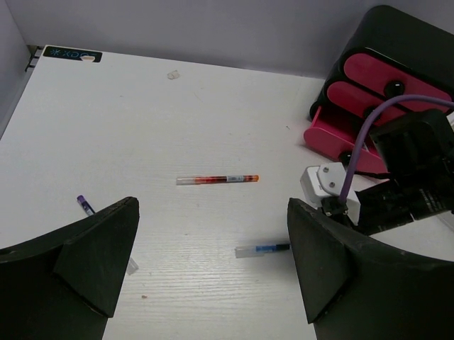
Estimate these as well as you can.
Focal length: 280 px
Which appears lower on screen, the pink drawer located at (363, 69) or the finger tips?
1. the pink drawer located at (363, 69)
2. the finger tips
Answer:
2. the finger tips
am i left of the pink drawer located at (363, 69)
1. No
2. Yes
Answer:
2. Yes
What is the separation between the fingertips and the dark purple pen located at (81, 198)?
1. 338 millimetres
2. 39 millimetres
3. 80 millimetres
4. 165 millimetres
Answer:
1. 338 millimetres
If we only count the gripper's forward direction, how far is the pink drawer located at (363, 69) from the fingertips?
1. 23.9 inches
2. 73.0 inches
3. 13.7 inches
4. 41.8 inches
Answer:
3. 13.7 inches
